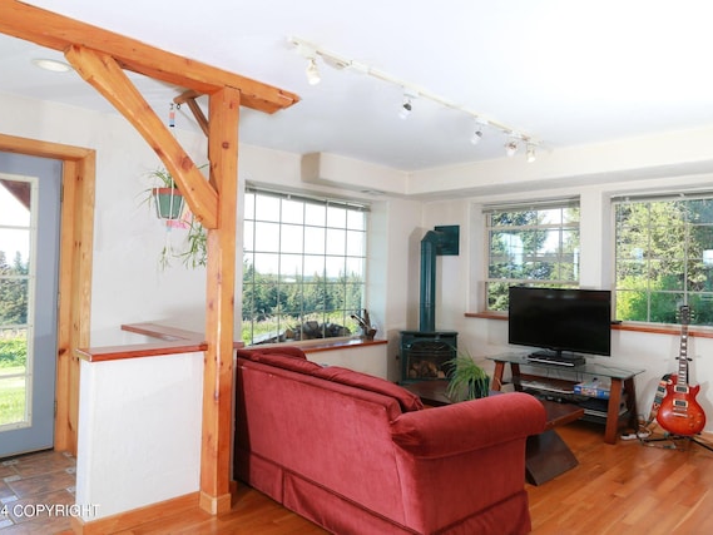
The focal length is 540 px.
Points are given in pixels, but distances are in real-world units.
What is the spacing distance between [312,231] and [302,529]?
3.06 metres

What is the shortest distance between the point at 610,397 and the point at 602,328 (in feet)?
1.89

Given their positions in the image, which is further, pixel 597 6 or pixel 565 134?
pixel 565 134

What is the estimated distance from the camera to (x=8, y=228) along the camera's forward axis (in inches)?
137

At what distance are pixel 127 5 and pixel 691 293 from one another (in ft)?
15.0

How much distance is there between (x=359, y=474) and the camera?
2.45 m

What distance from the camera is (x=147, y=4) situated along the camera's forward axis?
220 centimetres

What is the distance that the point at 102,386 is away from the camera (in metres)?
2.56

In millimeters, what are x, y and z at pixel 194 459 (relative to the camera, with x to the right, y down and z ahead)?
(-867, 1029, 2908)

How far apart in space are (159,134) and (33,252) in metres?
1.62

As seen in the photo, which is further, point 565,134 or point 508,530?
point 565,134

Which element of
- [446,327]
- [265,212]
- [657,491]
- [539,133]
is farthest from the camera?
[446,327]

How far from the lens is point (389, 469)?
2.31m

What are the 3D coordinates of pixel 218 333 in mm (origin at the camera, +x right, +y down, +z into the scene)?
(-732, 353, 2877)

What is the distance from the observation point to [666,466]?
3.63 metres

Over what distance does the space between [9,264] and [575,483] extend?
3843mm

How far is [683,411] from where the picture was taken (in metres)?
3.89

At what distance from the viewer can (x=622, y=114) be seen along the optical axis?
137 inches

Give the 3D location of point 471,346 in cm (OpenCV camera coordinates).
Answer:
(123, 84, 572)

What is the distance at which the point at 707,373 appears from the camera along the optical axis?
4249mm

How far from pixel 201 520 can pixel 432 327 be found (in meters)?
3.41

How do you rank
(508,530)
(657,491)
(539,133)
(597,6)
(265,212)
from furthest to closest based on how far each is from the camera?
(265,212), (539,133), (657,491), (508,530), (597,6)

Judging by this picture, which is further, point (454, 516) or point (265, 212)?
point (265, 212)
